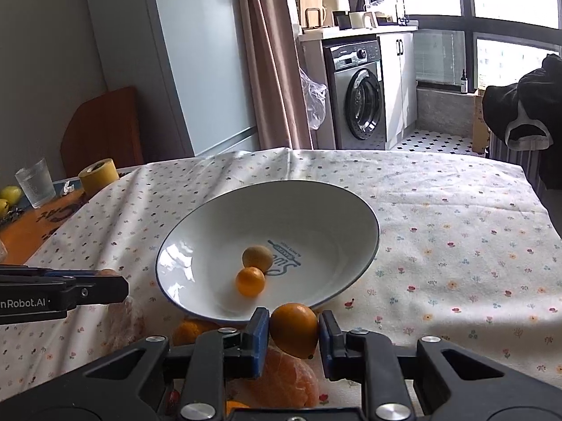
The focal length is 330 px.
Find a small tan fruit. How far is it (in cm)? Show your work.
Location: (258, 257)
Edge pixels: (243, 253), (272, 262)
Span in pixels = sqrt((272 - 243)**2 + (262 - 253)**2) = 30 px
True span ~ 2.9 cm
Distance = focal length * true span / span in pixels = 330 * 2.9 / 30 = 31.9 cm
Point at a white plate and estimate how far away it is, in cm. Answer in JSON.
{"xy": [331, 206], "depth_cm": 34.9}
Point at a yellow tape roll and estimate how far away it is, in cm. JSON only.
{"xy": [97, 175], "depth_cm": 55.8}
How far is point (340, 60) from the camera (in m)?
1.577
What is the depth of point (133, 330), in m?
0.250
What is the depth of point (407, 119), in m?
2.466
